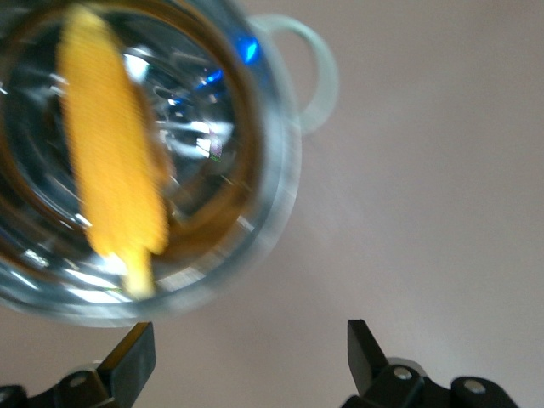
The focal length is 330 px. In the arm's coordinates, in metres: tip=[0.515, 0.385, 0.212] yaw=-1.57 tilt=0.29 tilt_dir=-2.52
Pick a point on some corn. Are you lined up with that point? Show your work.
Corn: pixel (117, 186)
Spot straight below the gripper: (237, 243)
Offset right in the image ≈ -0.079 m
Offset up in the image ≈ 0.048 m
Image right, in the arm's axes = (cos(yaw), sin(yaw)) = (cos(-1.57), sin(-1.57)) = (0.001, -1.000)
Image up, in the arm's axes = (-sin(yaw), cos(yaw)) = (1.000, 0.001)
Move = offset right × image right + offset up × image up = -0.079 × (0.001, -1.000) + 0.048 × (1.000, 0.001) = (0.048, 0.079) m
Target = tip + move = (0.515, 0.385) + (0.048, 0.079) = (0.563, 0.464) m
Distance to move = √(0.048² + 0.079²) = 0.092 m
Lined up (within 0.02 m)? 0.092 ≥ 0.02, so no
